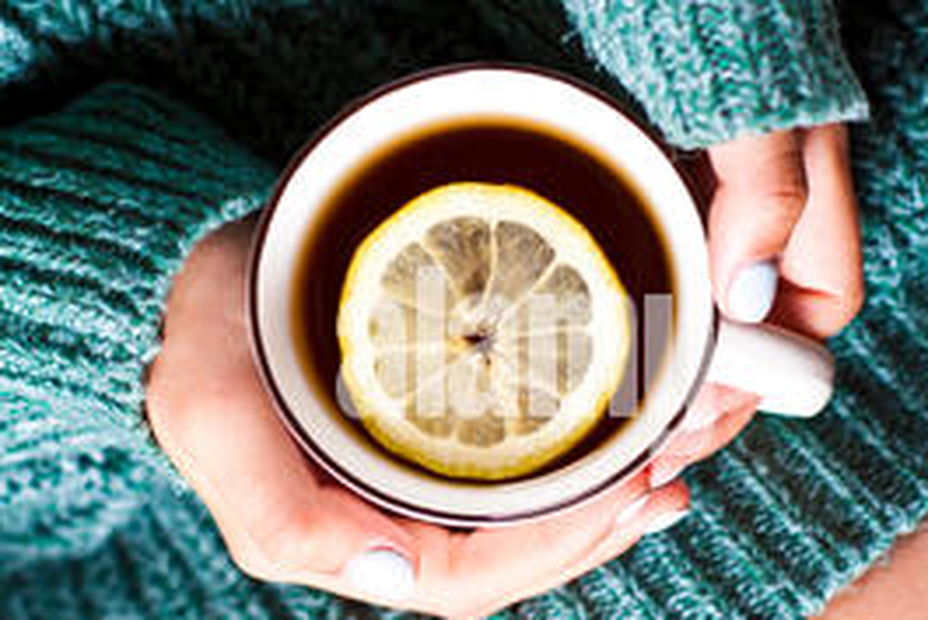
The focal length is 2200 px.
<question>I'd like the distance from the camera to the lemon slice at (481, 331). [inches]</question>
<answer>17.3 inches</answer>
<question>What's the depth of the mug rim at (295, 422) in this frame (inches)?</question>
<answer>16.6 inches</answer>
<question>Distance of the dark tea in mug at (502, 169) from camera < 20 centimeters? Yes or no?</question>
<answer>No</answer>
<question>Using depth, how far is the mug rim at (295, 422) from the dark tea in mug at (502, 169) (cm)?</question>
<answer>6.8 centimeters</answer>
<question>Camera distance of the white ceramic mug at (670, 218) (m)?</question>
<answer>0.434 meters</answer>
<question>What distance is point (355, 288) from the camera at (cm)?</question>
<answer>43.5 centimeters</answer>
